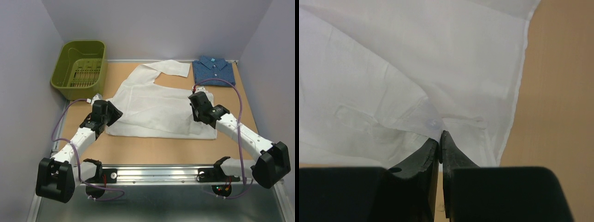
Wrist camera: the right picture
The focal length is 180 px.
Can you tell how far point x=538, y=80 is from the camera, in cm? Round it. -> 30 centimeters
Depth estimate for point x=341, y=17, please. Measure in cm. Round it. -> 23 centimeters
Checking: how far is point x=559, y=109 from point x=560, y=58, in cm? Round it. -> 9 centimeters
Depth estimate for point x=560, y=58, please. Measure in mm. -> 298 millimeters
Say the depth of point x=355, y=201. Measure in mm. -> 30 millimeters
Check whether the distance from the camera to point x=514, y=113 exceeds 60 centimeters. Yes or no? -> no
